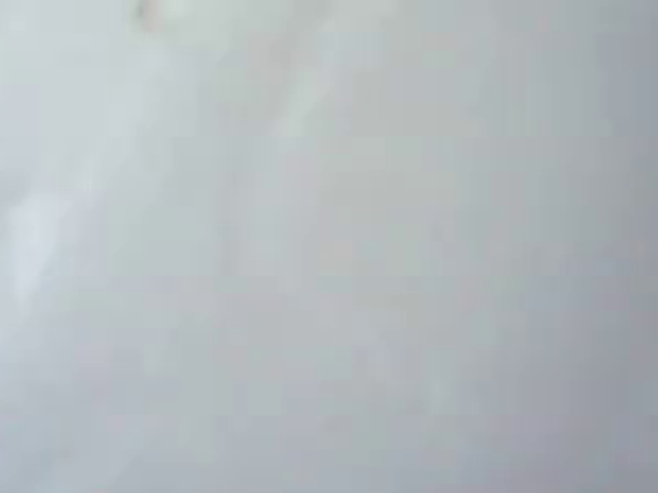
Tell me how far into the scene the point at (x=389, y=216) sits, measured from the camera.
24.6 cm, roughly.

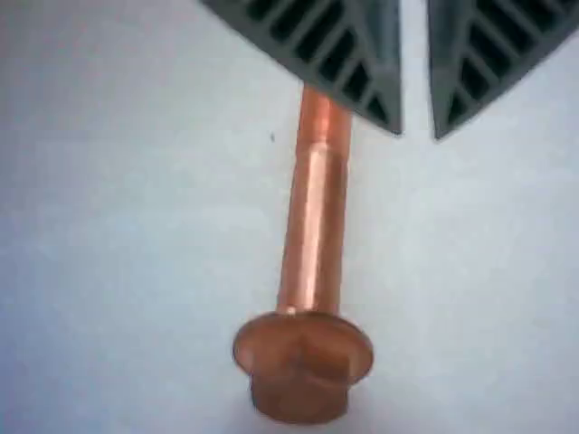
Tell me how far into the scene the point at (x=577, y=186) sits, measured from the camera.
14.4 cm, roughly.

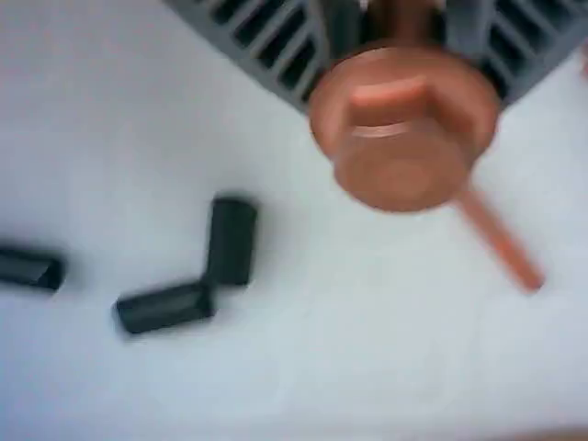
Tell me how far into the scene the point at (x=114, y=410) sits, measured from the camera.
29.2 cm, roughly.

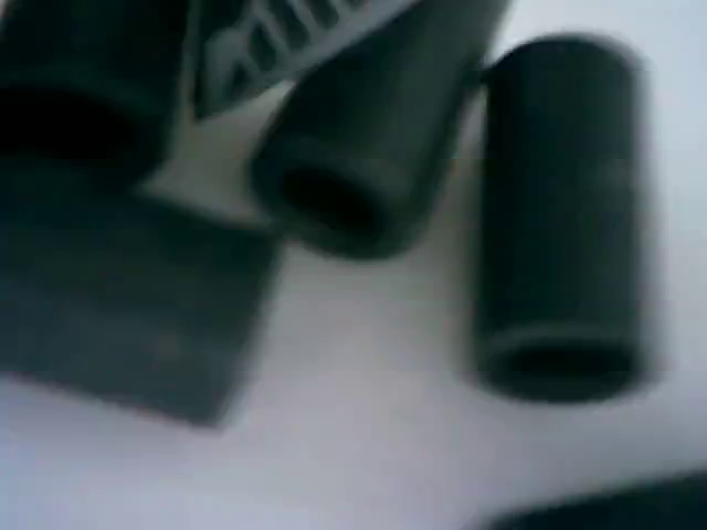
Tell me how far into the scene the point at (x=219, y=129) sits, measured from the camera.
12.2 cm, roughly.

